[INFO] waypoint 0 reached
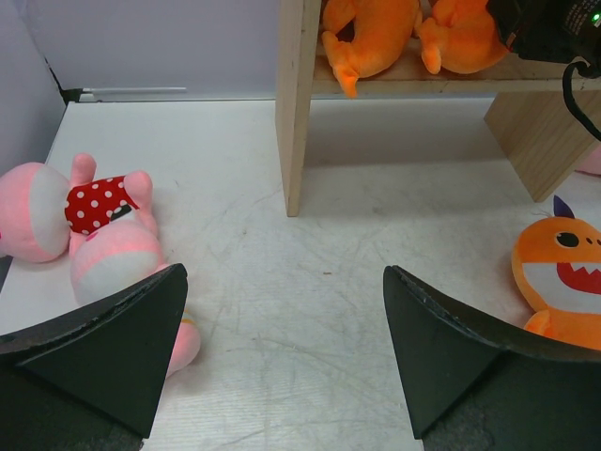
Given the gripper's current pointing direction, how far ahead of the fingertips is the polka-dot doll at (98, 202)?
21.4cm
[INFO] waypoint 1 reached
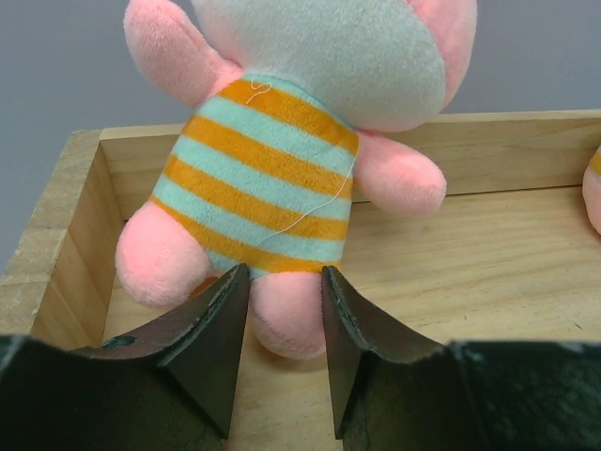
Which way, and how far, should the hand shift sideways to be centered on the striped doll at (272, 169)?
left 0.5cm
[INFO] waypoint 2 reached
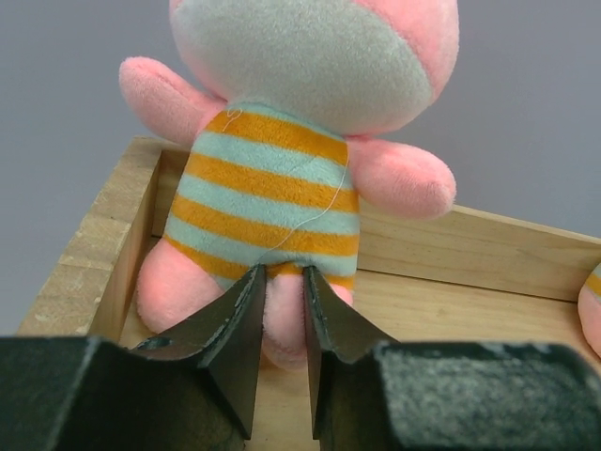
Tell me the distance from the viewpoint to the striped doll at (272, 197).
13.1cm
